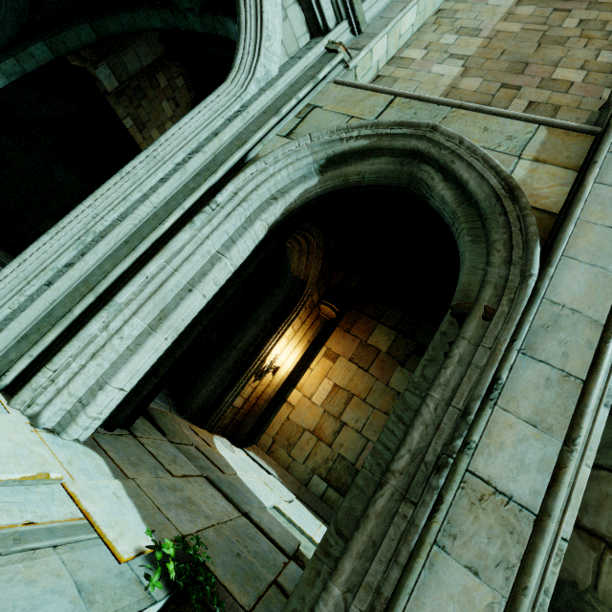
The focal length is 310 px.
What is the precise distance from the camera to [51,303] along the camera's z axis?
3248 millimetres

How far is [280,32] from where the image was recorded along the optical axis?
450cm

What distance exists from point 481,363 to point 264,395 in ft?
21.6

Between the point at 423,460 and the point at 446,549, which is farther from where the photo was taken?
the point at 423,460

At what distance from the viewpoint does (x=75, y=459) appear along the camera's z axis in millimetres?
2760

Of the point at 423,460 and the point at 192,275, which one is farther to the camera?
the point at 192,275

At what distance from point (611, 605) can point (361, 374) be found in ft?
22.0

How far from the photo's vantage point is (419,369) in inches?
105

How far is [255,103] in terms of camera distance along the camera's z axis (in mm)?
4270

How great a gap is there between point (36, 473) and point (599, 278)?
4.49 meters

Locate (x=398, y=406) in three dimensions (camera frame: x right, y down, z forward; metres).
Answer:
(0.77, 0.84, 2.55)

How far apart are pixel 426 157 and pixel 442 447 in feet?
10.5

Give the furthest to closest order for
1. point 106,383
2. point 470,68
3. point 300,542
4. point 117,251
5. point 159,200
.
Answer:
point 470,68 → point 300,542 → point 159,200 → point 117,251 → point 106,383

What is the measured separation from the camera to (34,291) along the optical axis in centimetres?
330

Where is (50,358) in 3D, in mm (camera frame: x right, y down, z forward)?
(-2606, 531, 3117)

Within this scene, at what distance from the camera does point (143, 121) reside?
460 inches

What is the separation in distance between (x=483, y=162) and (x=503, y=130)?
709mm

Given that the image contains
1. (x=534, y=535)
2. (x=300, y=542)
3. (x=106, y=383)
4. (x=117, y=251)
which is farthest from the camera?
(x=300, y=542)

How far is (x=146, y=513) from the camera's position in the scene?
2.70 metres

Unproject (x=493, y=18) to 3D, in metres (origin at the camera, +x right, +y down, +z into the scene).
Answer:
(3.52, -5.38, 5.73)

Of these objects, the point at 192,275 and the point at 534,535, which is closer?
the point at 534,535

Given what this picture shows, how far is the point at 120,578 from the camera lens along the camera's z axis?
76.8 inches

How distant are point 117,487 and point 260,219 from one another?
312 cm
